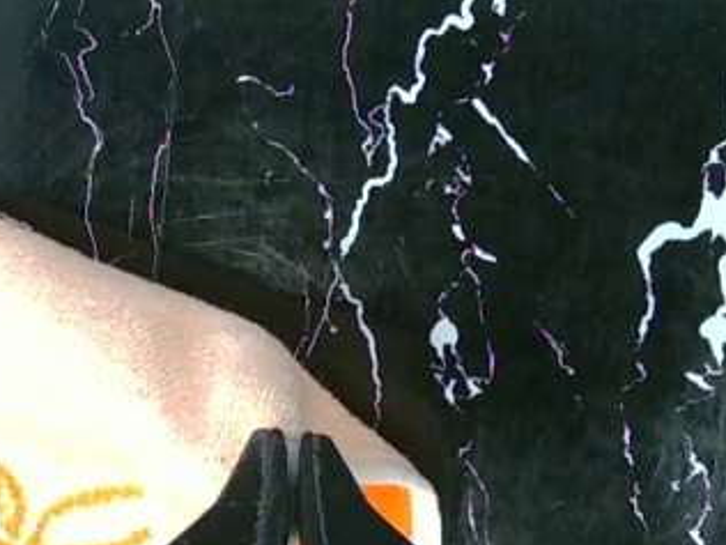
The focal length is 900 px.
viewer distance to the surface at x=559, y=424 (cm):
19.2
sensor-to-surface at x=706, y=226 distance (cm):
18.5
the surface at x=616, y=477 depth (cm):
19.0
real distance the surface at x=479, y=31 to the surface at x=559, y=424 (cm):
8.4
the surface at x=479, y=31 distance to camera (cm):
19.2
